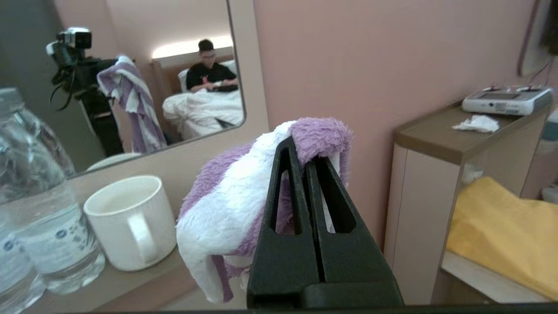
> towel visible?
Yes.
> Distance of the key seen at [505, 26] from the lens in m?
Not in the image.
